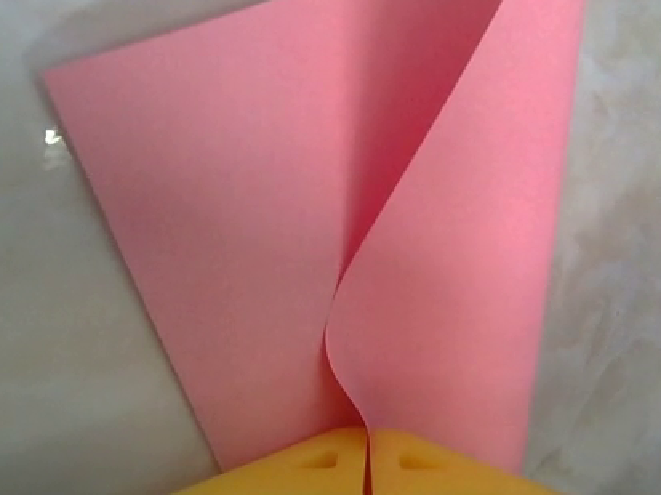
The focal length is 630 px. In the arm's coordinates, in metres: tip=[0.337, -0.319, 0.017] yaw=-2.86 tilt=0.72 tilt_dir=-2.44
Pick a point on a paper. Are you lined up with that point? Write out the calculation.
Paper: pixel (322, 165)
Spot straight below the gripper: (367, 457)
Gap right in the image ≈ -0.007 m
Gap up in the image ≈ 0.044 m
Image right, in the arm's axes = (cos(yaw), sin(yaw)) = (cos(-2.86), sin(-2.86)) = (-0.961, -0.278)
Image up, in the arm's axes = (-sin(yaw), cos(yaw)) = (0.278, -0.961)
Move = gap right × image right + gap up × image up = -0.007 × (-0.961, -0.278) + 0.044 × (0.278, -0.961) = (0.019, -0.040) m
Goal = tip + move = (0.337, -0.319) + (0.019, -0.040) = (0.356, -0.359) m
Distance to move = √(0.019² + (-0.040)²) = 0.044 m
Lined up (within 0.02 m)? 0.044 ≥ 0.02, so no
